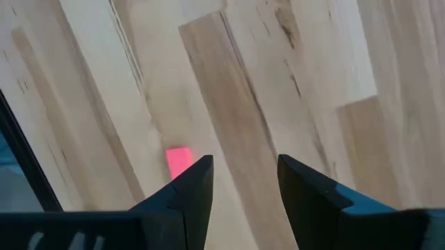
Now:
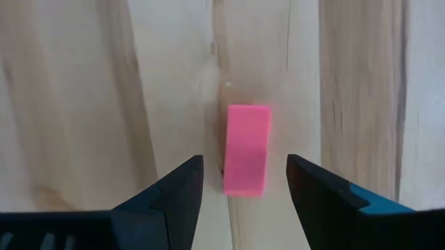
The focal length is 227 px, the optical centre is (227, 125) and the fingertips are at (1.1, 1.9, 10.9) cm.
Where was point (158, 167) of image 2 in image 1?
[144, 190]
